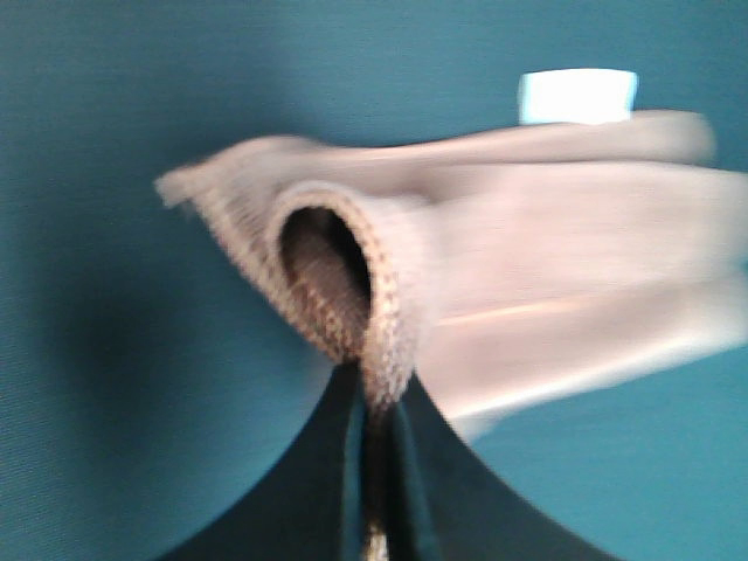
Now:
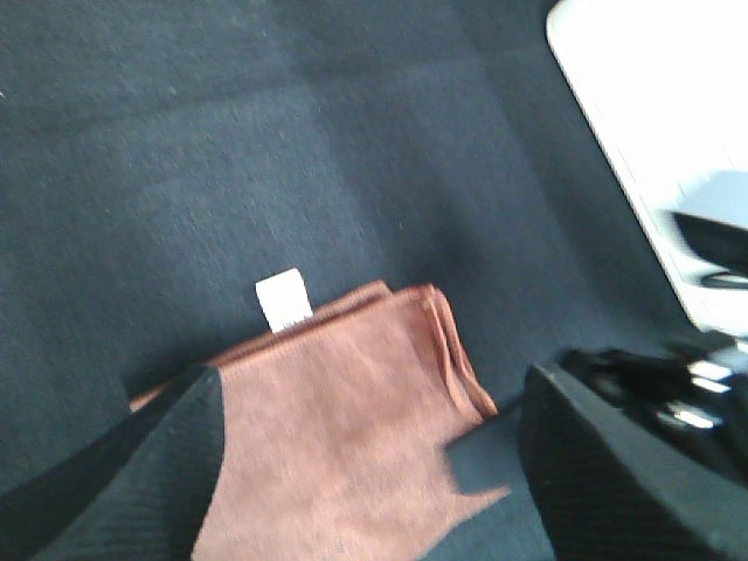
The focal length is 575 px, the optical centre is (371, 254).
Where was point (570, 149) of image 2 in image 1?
out of view
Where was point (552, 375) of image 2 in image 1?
on the gripper
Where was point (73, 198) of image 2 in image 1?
out of view
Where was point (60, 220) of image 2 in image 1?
out of view
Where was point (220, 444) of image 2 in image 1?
on the gripper
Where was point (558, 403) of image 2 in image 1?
on the gripper
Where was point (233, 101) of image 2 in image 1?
out of view
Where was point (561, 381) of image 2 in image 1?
on the gripper
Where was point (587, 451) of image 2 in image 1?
on the gripper
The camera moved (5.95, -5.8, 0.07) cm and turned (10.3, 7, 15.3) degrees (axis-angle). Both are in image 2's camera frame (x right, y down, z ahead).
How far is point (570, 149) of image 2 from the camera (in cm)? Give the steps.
Same point in image 1: out of view, so can't triangulate
Depth by eye ≈ 46.8 cm
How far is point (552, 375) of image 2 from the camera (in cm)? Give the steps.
Same point in image 1: it moves with the camera, so can't triangulate
Depth by eye ≈ 11.0 cm
